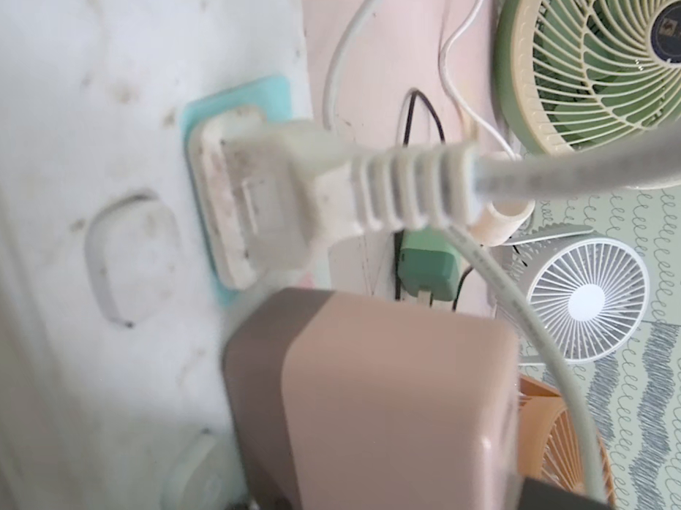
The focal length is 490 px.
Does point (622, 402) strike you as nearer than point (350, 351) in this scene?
No

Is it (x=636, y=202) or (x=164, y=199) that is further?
(x=636, y=202)

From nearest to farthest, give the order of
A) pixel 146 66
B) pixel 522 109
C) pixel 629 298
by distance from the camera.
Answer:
pixel 146 66
pixel 522 109
pixel 629 298

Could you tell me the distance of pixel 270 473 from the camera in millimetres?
88

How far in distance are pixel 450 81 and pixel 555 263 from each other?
257 mm

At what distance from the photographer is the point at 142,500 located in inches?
2.86

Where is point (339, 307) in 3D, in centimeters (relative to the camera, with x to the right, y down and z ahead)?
(-0.1, 0.8, 8.6)

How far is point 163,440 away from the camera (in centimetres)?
7.5

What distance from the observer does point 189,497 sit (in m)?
0.078

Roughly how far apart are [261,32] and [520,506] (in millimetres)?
86

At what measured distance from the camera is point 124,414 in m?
0.068

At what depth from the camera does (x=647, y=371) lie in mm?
720

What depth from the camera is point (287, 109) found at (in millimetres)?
98

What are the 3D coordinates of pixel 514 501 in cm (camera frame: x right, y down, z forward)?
(2.6, 3.6, 8.2)

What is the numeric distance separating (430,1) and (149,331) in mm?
280

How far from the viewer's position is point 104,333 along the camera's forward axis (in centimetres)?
6.3

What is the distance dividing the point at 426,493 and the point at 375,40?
0.194 m

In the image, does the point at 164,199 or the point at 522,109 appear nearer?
the point at 164,199

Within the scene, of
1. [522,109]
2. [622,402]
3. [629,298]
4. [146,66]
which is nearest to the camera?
[146,66]

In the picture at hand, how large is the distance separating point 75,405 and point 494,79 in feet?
1.611

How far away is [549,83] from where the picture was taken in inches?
18.25

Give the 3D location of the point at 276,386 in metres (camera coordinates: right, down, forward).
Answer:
(-0.011, 0.020, 0.079)

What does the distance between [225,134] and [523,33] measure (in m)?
0.432
